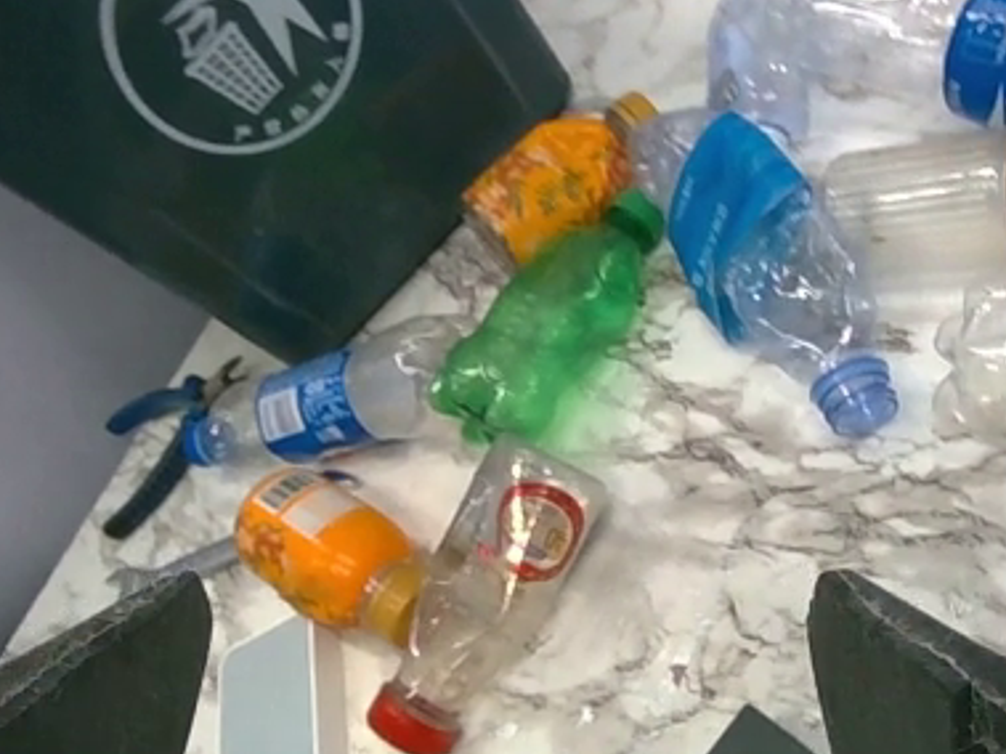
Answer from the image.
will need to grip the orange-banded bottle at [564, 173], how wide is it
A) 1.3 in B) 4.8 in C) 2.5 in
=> C
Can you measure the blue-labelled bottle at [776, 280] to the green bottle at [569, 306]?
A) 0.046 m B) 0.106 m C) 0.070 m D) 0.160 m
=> B
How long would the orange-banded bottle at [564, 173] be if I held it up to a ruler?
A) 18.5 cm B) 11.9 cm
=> B
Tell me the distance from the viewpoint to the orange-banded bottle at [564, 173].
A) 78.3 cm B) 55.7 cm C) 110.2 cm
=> B
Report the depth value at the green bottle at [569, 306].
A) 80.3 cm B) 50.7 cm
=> B
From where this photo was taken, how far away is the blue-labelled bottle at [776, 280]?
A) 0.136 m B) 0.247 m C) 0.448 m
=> C
